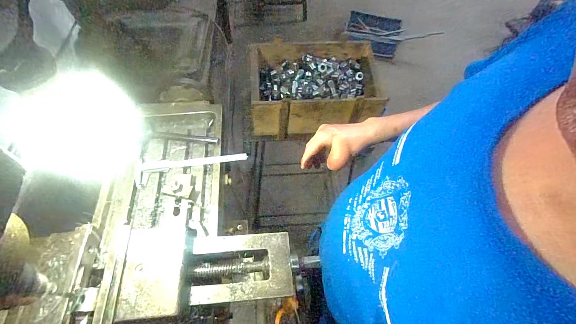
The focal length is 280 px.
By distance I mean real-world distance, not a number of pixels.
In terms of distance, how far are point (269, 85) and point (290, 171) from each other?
0.268 metres

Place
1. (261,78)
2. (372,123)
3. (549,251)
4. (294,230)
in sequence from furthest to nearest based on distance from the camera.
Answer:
1. (261,78)
2. (294,230)
3. (372,123)
4. (549,251)

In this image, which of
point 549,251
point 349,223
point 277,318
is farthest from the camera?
point 277,318

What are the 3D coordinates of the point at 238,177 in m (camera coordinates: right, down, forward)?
(-0.141, 0.044, 0.801)

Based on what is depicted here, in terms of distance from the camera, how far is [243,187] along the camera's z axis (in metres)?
0.801

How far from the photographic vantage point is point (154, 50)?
101.2 centimetres

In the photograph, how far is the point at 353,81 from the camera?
827 millimetres

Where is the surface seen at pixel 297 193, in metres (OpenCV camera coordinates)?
(0.029, 0.093, 0.815)

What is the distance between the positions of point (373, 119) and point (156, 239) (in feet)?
1.409

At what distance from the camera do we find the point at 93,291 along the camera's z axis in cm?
35.8

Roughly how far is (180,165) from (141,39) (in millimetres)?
662

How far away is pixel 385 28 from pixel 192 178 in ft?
2.213

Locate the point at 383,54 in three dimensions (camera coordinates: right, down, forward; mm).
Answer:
(289, -323, 845)

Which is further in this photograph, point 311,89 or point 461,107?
point 311,89

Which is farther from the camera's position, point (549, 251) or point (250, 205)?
point (250, 205)

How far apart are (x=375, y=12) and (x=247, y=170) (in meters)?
0.565

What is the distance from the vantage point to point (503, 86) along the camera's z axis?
284 mm

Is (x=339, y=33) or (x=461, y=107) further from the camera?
(x=339, y=33)

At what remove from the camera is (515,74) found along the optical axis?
27.9 centimetres

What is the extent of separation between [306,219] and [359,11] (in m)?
0.588

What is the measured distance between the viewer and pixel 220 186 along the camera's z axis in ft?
1.990

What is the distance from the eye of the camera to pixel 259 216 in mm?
780

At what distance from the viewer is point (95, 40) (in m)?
0.919
